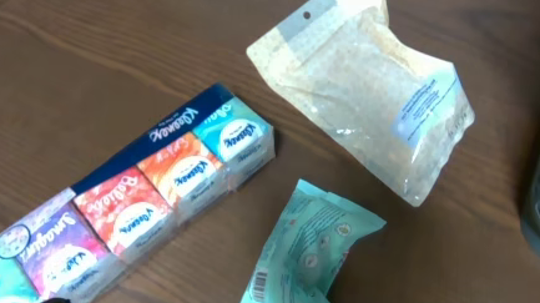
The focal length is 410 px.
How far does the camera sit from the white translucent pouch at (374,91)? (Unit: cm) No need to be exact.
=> 39
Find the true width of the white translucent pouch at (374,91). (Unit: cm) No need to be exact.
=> 11
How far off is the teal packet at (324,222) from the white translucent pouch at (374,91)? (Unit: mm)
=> 153
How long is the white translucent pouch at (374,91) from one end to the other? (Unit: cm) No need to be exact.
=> 22
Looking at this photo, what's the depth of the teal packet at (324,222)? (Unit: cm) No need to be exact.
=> 31
